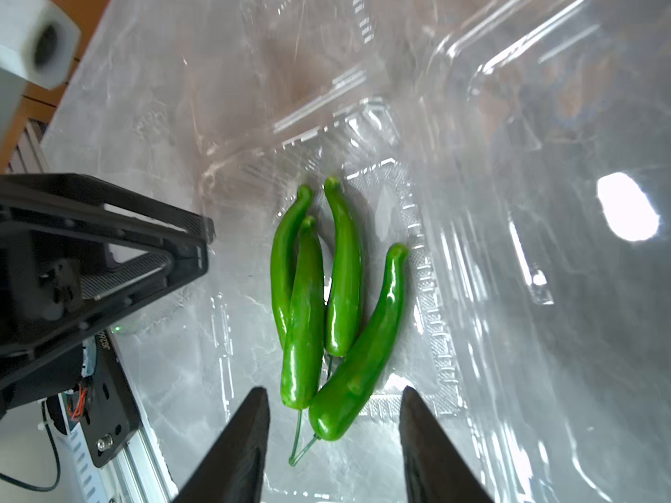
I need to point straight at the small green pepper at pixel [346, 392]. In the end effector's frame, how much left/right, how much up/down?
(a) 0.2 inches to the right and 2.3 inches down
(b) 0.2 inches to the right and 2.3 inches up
(a) 0.2 inches to the right and 2.3 inches down
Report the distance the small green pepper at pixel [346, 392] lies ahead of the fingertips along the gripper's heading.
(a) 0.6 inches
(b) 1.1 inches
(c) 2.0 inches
(c) 2.0 inches
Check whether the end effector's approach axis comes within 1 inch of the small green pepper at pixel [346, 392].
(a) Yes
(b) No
(b) No
